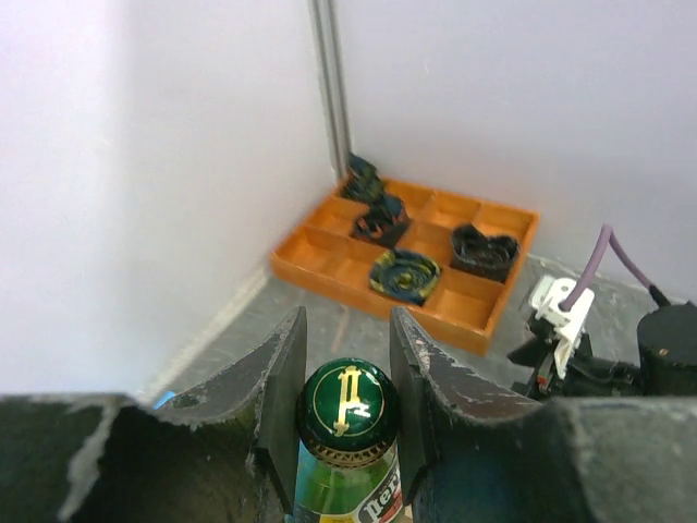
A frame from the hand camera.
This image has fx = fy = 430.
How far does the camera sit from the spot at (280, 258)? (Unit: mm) approx. 652 mm
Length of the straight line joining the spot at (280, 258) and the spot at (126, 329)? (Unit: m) approx. 0.234 m
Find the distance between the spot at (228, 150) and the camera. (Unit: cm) approx. 55.3 cm
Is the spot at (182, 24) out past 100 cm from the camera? no
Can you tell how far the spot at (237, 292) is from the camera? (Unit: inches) approx. 25.6 in
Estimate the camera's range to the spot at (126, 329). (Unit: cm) approx. 49.8 cm
